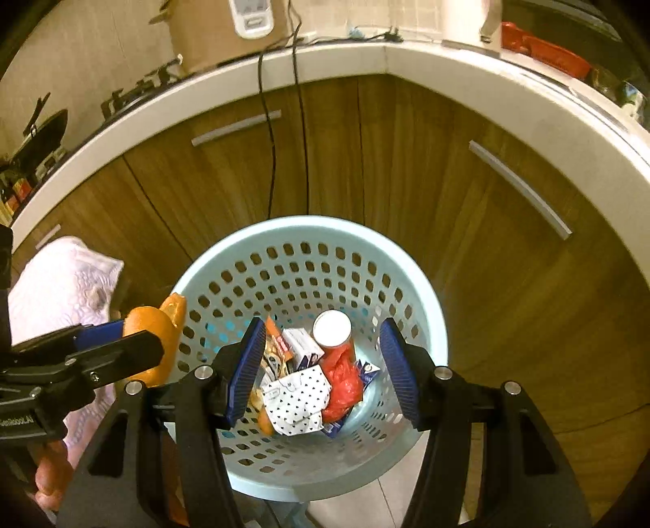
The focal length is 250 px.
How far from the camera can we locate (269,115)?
31.6 cm

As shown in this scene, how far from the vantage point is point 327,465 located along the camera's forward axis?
0.538ft

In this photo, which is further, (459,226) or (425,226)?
(425,226)

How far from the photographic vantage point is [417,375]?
0.078m

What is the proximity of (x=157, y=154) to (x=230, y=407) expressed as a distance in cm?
40.1

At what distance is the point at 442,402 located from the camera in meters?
0.063

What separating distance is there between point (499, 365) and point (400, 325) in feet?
0.597

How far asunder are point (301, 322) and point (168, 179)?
1.091ft

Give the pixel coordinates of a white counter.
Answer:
[508, 89]

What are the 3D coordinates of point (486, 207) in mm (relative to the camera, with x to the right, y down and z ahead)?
(183, -64, 235)

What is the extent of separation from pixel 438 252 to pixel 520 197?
0.698 ft

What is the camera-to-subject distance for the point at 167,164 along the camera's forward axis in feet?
1.062

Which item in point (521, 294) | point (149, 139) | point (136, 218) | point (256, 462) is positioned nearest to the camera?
point (256, 462)

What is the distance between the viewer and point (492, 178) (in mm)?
209

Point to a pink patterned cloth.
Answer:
(61, 292)

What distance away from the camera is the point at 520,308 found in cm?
21.2

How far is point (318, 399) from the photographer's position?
285 mm

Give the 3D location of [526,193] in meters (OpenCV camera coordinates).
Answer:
(0.177, -0.062, 0.160)

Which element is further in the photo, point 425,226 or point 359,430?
point 425,226

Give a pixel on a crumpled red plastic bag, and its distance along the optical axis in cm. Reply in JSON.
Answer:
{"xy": [341, 386], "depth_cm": 30.3}
